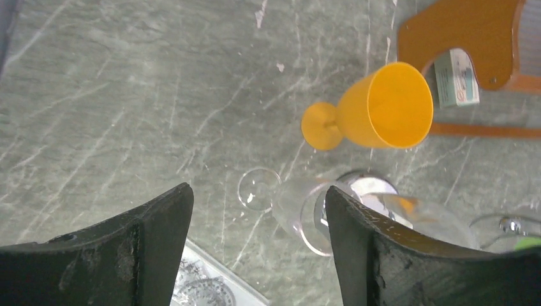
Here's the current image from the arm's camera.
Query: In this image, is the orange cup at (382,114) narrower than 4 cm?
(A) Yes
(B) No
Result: B
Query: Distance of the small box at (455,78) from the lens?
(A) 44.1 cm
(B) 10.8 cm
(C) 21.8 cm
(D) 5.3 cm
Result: A
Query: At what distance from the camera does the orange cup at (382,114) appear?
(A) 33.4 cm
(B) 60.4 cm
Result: A
